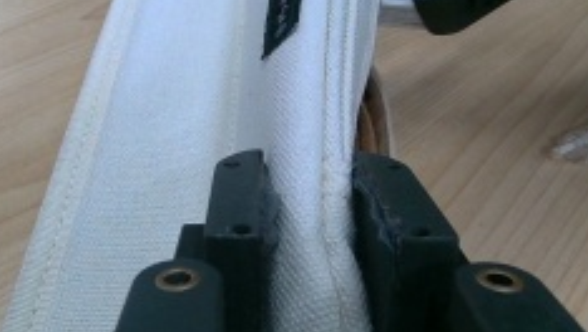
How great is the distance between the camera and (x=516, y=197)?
0.238 metres

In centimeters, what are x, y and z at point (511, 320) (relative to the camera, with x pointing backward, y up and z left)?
(-6.8, -1.9, -2.7)

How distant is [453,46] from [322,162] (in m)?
0.205

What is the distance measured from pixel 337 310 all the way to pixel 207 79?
0.458 ft

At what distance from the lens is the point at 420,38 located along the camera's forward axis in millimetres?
289

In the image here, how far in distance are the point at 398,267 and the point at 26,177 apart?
0.497ft

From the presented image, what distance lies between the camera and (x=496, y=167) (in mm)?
246

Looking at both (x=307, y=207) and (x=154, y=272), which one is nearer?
(x=154, y=272)

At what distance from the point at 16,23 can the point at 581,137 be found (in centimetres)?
25.9

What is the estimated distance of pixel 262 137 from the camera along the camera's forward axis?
0.137m

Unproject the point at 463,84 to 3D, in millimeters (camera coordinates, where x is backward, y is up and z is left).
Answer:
(-276, 40, -83)

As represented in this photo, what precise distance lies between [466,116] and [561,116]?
0.183 feet

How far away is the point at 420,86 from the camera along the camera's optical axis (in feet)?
0.874

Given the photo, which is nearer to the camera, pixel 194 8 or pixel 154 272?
pixel 154 272

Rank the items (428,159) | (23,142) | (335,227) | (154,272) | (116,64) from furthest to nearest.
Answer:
(428,159) → (116,64) → (23,142) → (335,227) → (154,272)

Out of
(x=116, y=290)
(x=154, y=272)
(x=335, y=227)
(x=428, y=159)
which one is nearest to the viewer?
(x=154, y=272)

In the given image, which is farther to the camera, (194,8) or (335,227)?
(194,8)

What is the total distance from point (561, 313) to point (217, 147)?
5.54 inches

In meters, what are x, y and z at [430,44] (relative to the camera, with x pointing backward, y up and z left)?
(-0.289, 0.062, -0.070)

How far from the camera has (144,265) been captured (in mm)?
169

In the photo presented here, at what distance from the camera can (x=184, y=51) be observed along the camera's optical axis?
0.220 meters

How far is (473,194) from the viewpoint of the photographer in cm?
23.3

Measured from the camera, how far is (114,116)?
0.660 ft
